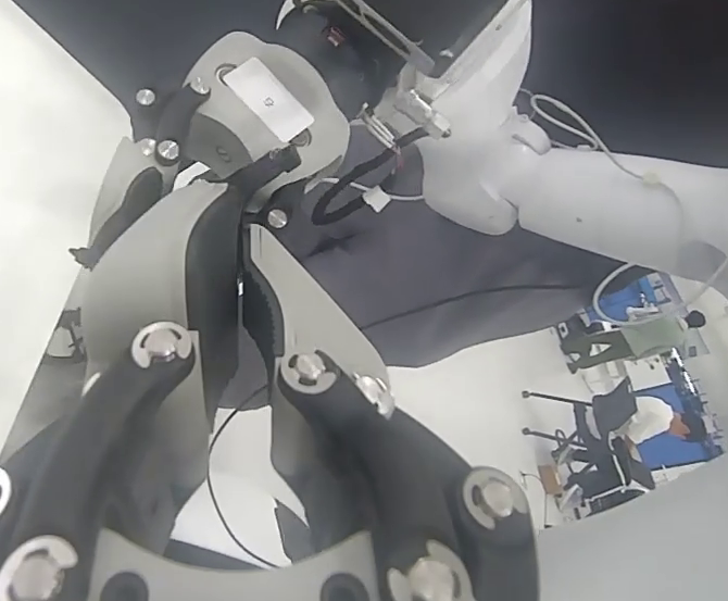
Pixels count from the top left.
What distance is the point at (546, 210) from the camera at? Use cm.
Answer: 47.8 centimeters.
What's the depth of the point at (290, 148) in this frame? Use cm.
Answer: 20.5 centimeters.
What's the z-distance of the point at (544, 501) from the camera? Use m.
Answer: 4.403 meters.
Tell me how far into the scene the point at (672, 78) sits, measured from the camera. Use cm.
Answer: 47.9 centimeters.
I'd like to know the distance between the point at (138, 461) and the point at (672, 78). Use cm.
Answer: 54.3 centimeters.
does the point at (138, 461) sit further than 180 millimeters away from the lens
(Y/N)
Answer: N.
